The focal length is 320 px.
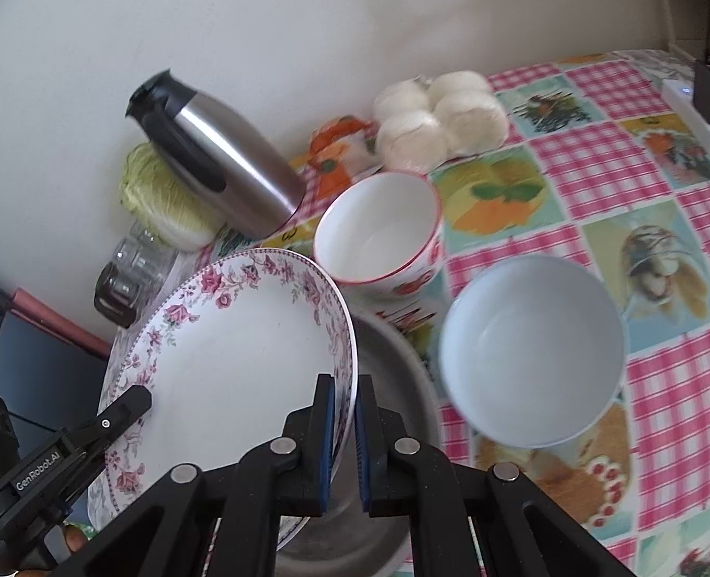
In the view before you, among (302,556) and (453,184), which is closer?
(302,556)

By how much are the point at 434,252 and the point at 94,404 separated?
5.241ft

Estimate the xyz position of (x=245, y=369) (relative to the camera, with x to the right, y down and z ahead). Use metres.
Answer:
(-0.064, 0.047, 0.176)

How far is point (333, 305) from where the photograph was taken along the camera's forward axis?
5.59 inches

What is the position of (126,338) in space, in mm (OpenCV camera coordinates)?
(-501, 107, 570)

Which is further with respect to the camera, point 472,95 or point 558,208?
point 472,95

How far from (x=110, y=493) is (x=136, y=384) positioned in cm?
8.1

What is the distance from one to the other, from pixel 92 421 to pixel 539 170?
1.343 ft

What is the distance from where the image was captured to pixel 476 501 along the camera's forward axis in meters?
0.062

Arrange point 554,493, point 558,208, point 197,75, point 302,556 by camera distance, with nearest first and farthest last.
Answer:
1. point 554,493
2. point 302,556
3. point 558,208
4. point 197,75

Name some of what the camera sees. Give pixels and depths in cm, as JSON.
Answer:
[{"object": "plain pale round bowl", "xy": [532, 349], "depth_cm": 18.0}]

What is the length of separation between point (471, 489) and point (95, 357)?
5.639ft

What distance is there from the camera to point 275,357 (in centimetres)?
17.1

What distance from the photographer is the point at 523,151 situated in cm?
28.4

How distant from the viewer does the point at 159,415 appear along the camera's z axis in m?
0.174

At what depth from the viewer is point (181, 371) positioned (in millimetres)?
192

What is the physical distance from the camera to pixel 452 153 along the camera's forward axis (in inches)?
12.30

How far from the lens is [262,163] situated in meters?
0.383
